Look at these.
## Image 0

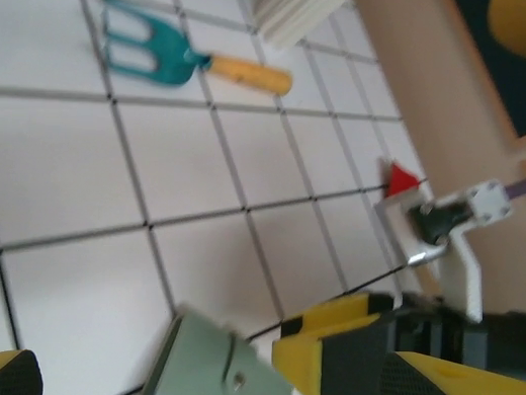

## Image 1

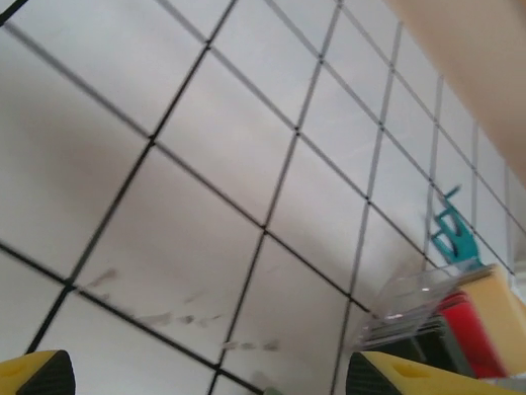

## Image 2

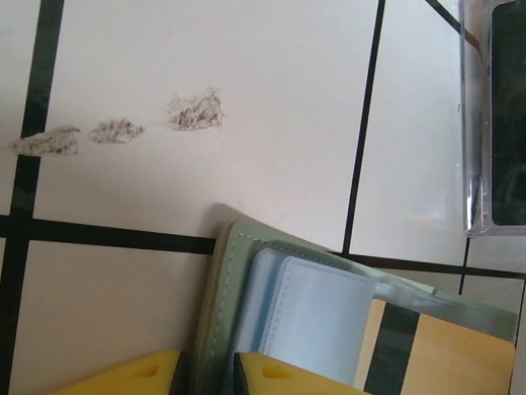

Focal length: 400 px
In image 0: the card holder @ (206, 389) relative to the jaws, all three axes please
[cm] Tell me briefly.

0.1 centimetres to the left, 13.5 centimetres down and 11.2 centimetres forward to get there.

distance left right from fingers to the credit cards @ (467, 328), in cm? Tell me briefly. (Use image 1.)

Around 19.8 centimetres to the right.

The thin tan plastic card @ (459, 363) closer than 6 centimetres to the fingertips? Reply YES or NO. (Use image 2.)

NO.

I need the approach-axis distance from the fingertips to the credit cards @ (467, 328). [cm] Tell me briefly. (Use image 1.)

Around 16.7 centimetres forward.

